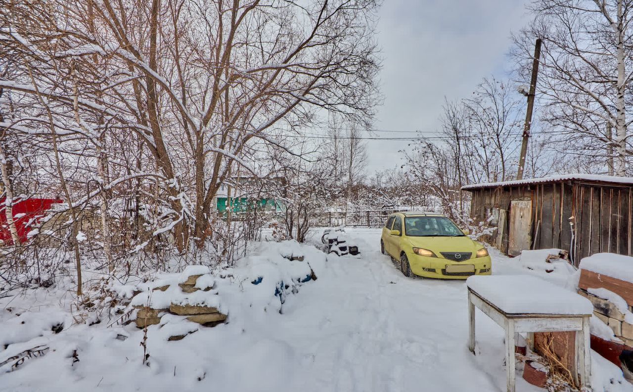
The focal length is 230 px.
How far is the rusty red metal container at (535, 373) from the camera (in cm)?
211.1
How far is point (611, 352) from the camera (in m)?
2.105
